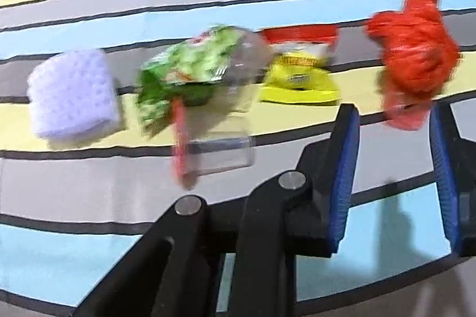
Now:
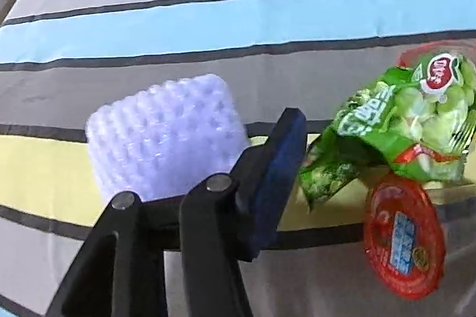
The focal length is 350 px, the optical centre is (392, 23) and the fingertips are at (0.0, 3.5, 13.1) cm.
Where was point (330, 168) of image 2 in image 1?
[153, 101]
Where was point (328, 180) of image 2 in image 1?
[154, 109]
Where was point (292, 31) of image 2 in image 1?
[161, 33]
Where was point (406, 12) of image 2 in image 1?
[240, 19]
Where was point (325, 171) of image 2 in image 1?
[151, 103]
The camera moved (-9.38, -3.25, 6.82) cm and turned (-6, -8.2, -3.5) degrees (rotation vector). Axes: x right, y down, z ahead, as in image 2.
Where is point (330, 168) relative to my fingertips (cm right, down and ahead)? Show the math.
Match in image 1: (153, 101)
Lens distortion: large, but it has little effect on this depth
Without the rotation = (153, 101) rotated by (6, 8.2, 3.5) degrees = (220, 47)
Parallax in y = 47 - 168 = -121 px
Pixels from centre = 47 - 23 = 24 px
Depth = (focal length * move down - pixels from centre * move ahead) / parallax = (350 * (-3.25) - 24 * 6.82) / (-121) = (-1137.5 - 163.68) / (-121) = -1301.18 / (-121) = 10.8 cm
Right of the camera: about -2.0 cm
Down from the camera: about 4.8 cm
From the fingertips = (right, down, depth) - fingertips = (-2.0, 4.8, 10.8) - (0.0, 3.5, 13.1) = (-2.0, 1.3, -2.3) cm
Between the fingers? maybe
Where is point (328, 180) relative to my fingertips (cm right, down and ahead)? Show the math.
Match in image 1: (154, 109)
Lens distortion: large, but it has little effect on this depth
Without the rotation = (154, 109) rotated by (6, 8.2, 3.5) degrees = (221, 54)
Parallax in y = 54 - 180 = -126 px
Pixels from centre = 54 - 23 = 31 px
Depth = (focal length * move down - pixels from centre * move ahead) / parallax = (350 * (-3.25) - 31 * 6.82) / (-126) = (-1137.5 - 211.42) / (-126) = -1348.92 / (-126) = 10.7 cm
Right of the camera: about -2.1 cm
Down from the camera: about 5.3 cm
From the fingertips = (right, down, depth) - fingertips = (-2.1, 5.3, 10.7) - (0.0, 3.5, 13.1) = (-2.1, 1.8, -2.4) cm
Between the fingers? maybe
